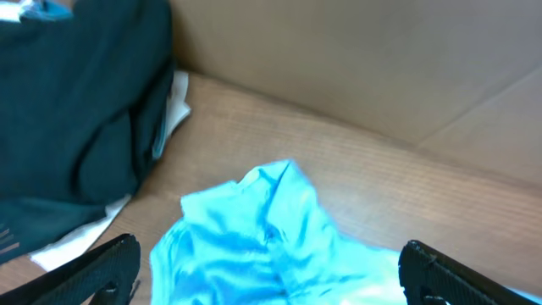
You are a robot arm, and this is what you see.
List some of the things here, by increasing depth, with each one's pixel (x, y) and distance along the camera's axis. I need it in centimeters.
1. dark green cloth: [83, 97], 21.1 cm
2. white cloth: [79, 241], 29.9 cm
3. light blue cloth: [266, 237], 30.6 cm

